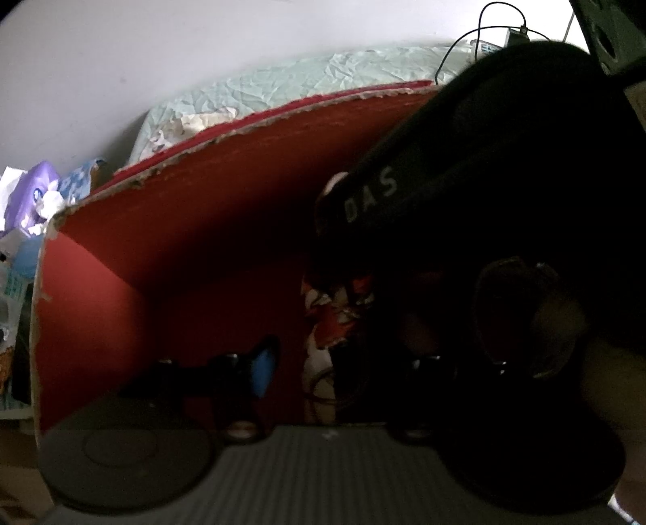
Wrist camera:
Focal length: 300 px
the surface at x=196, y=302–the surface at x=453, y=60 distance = 55.4 cm
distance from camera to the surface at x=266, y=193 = 17.1 cm
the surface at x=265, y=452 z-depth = 5.1 cm
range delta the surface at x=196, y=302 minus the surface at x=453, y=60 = -19.6 cm
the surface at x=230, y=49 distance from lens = 38.3 cm
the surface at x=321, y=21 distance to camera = 38.1 cm
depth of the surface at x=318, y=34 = 40.2 cm
